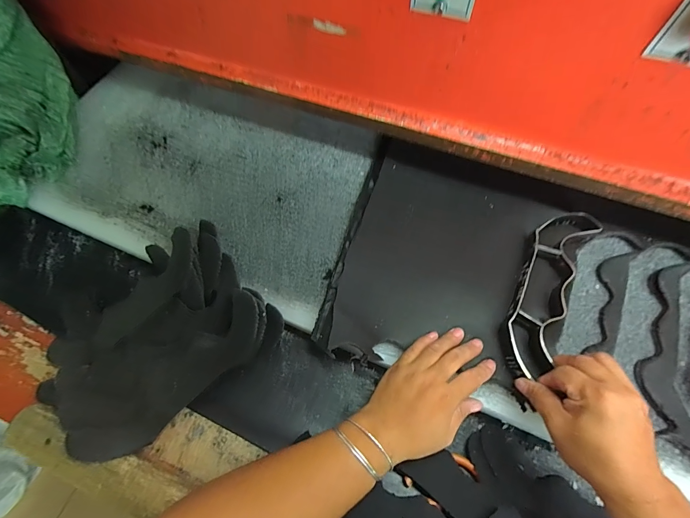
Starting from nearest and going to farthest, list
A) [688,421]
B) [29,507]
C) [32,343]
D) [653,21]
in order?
[653,21] < [688,421] < [32,343] < [29,507]

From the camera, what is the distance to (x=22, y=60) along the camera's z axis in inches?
20.12

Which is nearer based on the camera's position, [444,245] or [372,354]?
[372,354]

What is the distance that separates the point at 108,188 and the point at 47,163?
0.305ft

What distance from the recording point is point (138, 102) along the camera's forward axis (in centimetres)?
58.1

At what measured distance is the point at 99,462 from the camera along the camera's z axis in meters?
0.333

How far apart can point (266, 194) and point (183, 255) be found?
0.148 m

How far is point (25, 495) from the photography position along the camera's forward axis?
1062 mm

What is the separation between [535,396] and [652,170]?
0.947 ft

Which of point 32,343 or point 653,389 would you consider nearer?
point 653,389

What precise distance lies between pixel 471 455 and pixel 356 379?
0.499 feet

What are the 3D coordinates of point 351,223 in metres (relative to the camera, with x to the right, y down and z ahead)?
(0.009, -0.050, 0.467)

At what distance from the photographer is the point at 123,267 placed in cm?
49.7

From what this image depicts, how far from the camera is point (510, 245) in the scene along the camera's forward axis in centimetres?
44.9

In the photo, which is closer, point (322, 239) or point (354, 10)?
point (354, 10)

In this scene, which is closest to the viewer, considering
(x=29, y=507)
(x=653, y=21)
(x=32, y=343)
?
(x=653, y=21)

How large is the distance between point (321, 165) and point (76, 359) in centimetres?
40.5

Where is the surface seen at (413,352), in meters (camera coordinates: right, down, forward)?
(0.078, 0.107, 0.375)

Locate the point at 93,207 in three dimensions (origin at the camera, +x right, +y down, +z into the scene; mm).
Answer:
(-380, -77, 499)

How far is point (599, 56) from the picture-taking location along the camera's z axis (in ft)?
1.008

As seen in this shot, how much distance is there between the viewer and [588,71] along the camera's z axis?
0.322 m

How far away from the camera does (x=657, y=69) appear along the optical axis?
29.6 centimetres

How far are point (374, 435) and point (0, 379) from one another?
1.475 ft
